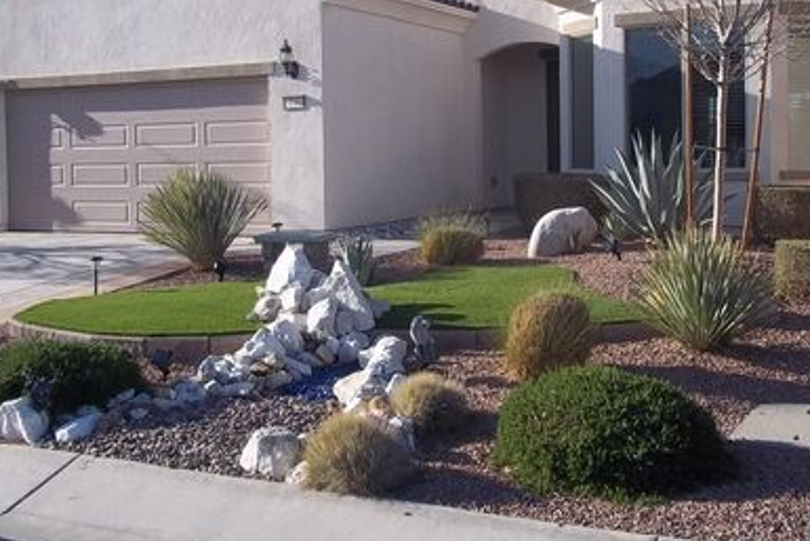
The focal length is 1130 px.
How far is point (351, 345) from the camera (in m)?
8.69
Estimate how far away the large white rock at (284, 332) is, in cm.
861.7
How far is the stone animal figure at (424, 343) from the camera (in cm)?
831.2
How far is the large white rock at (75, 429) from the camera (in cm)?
714.1
